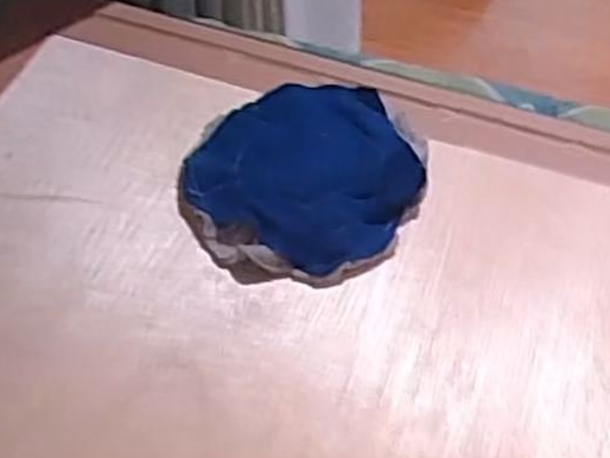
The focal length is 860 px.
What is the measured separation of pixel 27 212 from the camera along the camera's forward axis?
1.802ft

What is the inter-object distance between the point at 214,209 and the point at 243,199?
0.064 feet

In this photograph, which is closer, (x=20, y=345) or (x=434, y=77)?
(x=20, y=345)

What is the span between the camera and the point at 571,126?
60.8cm

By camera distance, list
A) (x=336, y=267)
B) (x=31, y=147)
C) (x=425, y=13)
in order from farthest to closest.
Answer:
(x=425, y=13) > (x=31, y=147) > (x=336, y=267)

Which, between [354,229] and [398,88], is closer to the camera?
[354,229]

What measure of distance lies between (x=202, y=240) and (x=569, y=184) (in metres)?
0.247

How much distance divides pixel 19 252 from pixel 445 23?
1.543 metres

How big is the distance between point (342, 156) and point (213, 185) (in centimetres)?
8.7

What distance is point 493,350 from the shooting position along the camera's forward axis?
49.2cm

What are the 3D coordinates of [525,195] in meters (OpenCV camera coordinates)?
(0.146, -0.022, 0.563)

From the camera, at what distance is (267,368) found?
482 millimetres

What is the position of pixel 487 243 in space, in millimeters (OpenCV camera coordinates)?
(115, 9, 537)

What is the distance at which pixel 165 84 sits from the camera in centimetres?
62.2

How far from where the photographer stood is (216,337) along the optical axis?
494 millimetres

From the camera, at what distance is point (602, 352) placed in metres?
0.490

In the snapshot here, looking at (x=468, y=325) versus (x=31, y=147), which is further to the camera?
(x=31, y=147)

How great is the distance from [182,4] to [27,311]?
1.127 ft

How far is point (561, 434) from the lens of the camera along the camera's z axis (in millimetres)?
463

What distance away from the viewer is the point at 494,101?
0.620m

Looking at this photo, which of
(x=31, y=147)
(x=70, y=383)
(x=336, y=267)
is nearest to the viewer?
(x=70, y=383)

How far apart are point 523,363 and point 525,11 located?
5.292 ft

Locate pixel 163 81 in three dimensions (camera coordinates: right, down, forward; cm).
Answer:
(-10.0, -10.5, 62.4)
